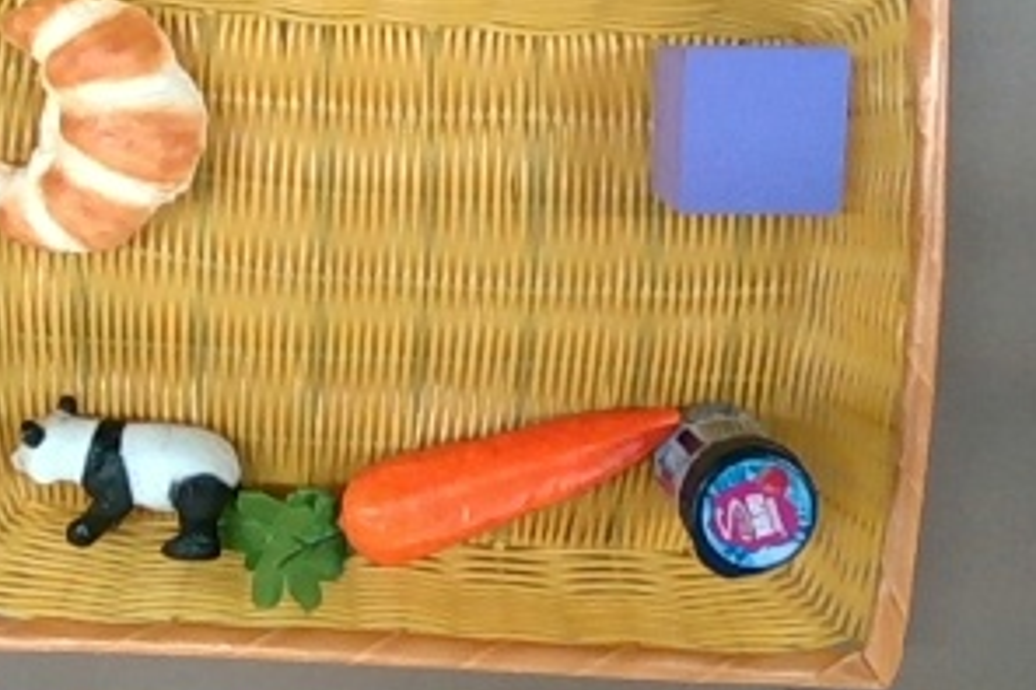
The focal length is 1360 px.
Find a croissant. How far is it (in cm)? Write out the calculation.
Pixel: (124, 113)
Edges: (78, 249), (115, 0)
Size in pixels = √((115 - 78)² + (249 - 0)²) = 252 px
True size ≈ 9.5 cm
Distance = focal length · true size / size in pixels = 1360 · 9.5 / 252 = 51.3 cm
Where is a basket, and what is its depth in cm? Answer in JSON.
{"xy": [421, 246], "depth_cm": 55.7}
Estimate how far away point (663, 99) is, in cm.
52.2
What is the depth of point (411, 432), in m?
0.57
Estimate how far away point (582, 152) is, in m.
0.55
